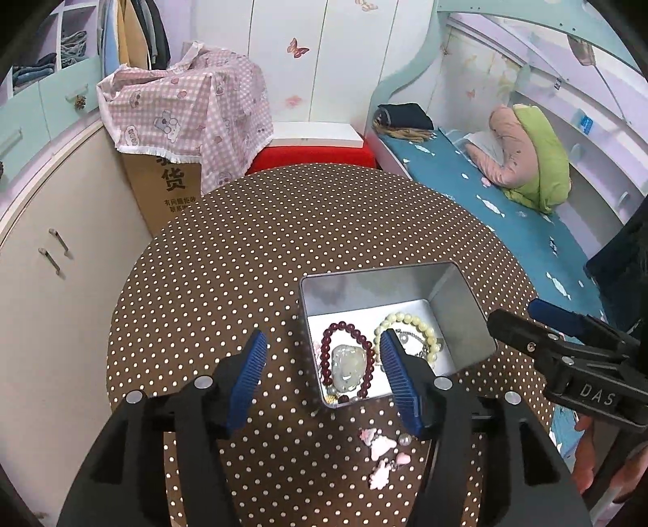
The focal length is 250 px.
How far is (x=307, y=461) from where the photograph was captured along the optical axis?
0.16 metres

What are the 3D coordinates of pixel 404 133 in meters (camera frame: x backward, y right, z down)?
(-1.241, 0.460, -0.803)

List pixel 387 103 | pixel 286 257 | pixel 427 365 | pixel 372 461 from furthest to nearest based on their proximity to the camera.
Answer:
1. pixel 387 103
2. pixel 286 257
3. pixel 372 461
4. pixel 427 365

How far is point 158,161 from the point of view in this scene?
73.6 cm

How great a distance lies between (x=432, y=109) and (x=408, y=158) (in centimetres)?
69.0

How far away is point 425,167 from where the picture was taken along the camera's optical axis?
1092mm

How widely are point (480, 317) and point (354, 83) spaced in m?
1.58

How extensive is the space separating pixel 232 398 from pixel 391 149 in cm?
139.2

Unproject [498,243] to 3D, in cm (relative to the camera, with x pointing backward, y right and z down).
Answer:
(-34.9, 29.5, -4.9)

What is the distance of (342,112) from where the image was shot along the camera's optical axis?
1374mm

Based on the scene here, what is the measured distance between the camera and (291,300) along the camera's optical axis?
248 mm

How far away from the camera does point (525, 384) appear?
202 millimetres

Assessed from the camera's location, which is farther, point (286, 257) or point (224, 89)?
point (224, 89)

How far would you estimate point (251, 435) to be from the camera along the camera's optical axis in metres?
0.16

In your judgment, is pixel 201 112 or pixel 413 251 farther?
pixel 201 112

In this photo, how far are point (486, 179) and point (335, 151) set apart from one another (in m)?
0.88

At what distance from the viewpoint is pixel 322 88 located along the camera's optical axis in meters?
1.23

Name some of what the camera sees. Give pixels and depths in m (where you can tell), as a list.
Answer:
- red stool (312,154): 1.222 m
- cloth-covered carton (182,122): 0.609 m
- cabinet (45,251)
- round polka-dot table (251,251): 0.281 m
- silver metal box (462,300): 0.202 m
- pale jade pendant (347,363): 0.209 m
